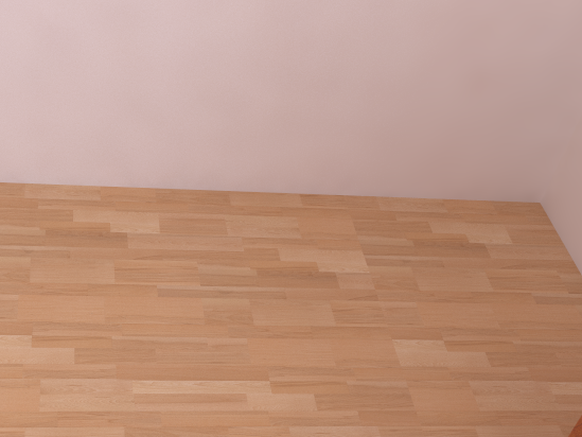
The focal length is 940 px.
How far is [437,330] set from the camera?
6.36 feet

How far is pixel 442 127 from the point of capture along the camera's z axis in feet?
7.05

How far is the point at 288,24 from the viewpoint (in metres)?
1.90

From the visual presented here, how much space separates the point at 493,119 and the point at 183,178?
705 millimetres

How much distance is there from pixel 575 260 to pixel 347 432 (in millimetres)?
791

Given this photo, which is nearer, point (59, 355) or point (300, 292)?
point (59, 355)

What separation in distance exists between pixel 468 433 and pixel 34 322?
2.72 ft

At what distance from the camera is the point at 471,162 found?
2229 mm

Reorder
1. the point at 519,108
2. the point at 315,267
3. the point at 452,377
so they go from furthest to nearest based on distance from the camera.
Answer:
the point at 519,108 → the point at 315,267 → the point at 452,377

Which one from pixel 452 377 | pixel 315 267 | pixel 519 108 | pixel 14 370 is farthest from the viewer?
pixel 519 108

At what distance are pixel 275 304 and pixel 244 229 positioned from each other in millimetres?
231

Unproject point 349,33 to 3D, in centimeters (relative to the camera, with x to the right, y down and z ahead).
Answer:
(12, -38, 194)

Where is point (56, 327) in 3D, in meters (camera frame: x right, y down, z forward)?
(-0.44, 0.21, 1.74)

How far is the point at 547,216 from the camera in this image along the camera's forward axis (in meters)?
2.31

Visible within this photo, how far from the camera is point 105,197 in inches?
81.0

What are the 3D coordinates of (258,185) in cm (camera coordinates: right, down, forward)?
(-8, -8, 216)

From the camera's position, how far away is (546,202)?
2.33 meters

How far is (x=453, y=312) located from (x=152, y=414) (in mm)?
696

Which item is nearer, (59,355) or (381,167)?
(59,355)

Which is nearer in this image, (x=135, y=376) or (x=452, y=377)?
(x=135, y=376)

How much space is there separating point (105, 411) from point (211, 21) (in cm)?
79

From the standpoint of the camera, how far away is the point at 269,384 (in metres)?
1.74

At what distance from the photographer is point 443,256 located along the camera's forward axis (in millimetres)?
2124
